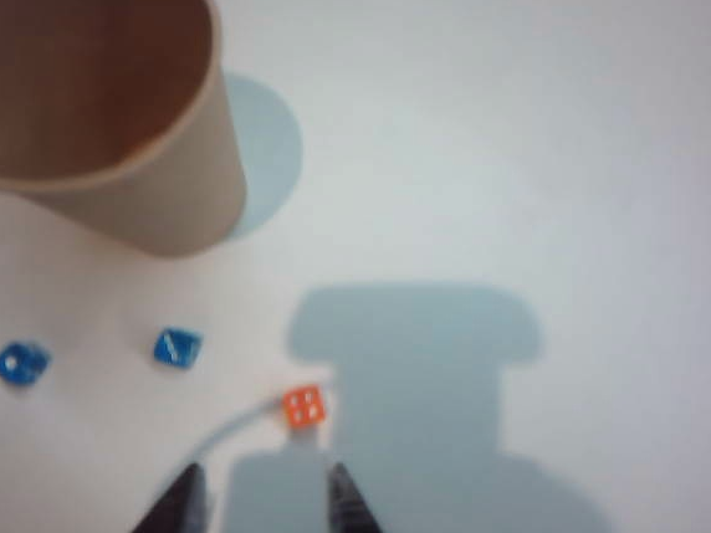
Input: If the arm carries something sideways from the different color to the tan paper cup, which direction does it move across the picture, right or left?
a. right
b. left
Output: b
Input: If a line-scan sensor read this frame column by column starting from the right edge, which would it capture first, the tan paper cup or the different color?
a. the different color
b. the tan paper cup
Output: a
